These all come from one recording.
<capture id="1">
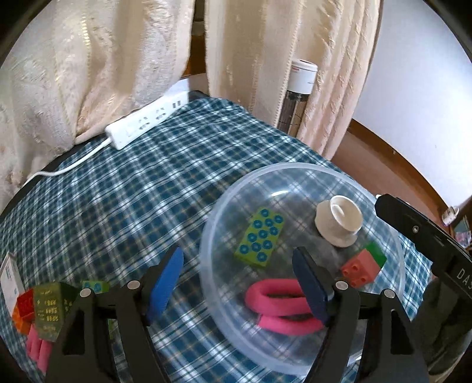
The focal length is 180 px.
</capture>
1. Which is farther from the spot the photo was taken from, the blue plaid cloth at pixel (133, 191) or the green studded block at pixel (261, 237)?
the blue plaid cloth
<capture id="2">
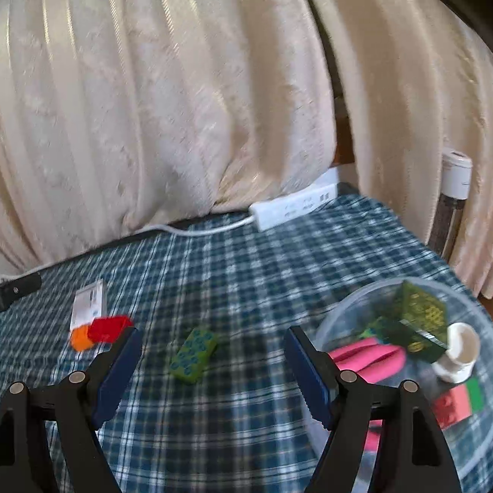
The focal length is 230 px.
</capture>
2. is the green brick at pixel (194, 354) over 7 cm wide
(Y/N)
N
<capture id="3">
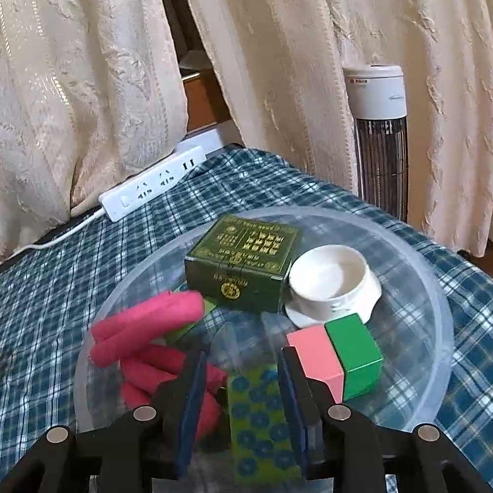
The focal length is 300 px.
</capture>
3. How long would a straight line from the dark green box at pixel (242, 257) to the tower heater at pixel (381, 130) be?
Close to 46 cm.
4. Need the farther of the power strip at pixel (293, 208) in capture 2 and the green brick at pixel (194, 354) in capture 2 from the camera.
Probably the power strip.
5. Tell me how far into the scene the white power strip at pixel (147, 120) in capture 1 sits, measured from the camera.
Close to 28 cm.
